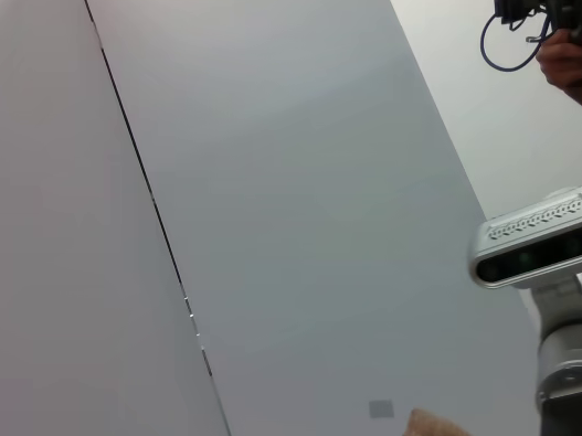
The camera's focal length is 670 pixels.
the point at <126, 308> depth from viewpoint (cm): 83
lens-to-point at <441, 78> distance (cm): 210
which farther the point at <390, 434> or the point at <480, 2>: point at <480, 2>
lens-to-point at <72, 32> distance (cm): 95
the point at <546, 178> depth value (cm): 194
the point at <194, 20> depth (from camera) (cm): 97
